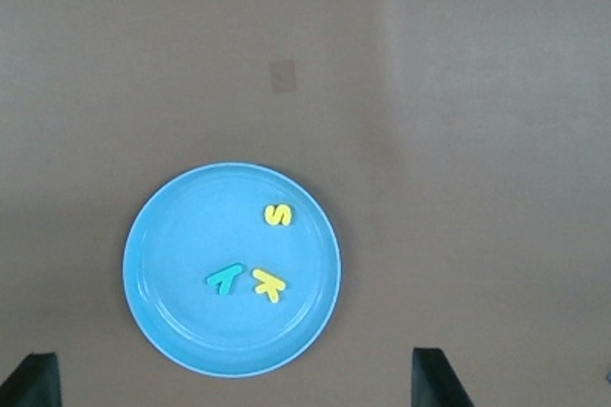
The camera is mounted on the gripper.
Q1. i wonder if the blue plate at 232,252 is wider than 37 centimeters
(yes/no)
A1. no

